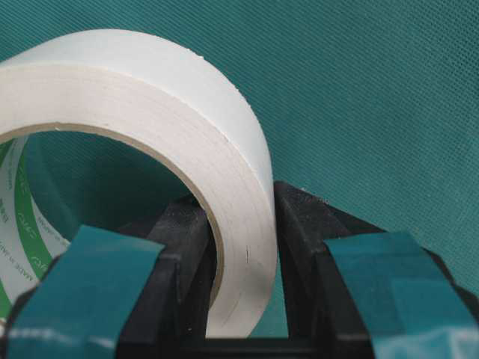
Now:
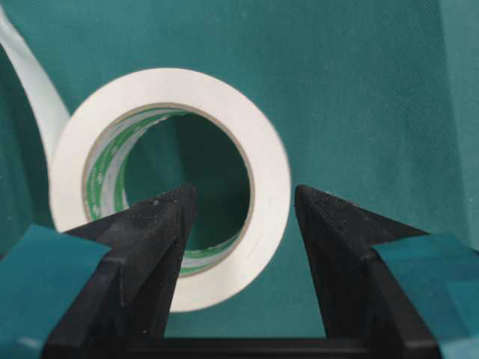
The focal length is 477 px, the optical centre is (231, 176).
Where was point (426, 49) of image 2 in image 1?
out of view
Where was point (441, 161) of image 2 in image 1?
out of view
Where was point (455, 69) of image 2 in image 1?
out of view
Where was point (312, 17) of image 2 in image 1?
out of view
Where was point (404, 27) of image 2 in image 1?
out of view
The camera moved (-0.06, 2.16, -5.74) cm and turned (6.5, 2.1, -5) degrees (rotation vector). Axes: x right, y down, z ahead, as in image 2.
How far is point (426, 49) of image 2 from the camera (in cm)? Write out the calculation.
Match in image 1: out of view, so can't triangulate
Depth by eye ≈ 25.4 cm
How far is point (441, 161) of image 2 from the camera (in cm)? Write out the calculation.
Match in image 1: out of view, so can't triangulate
Depth by eye ≈ 25.8 cm
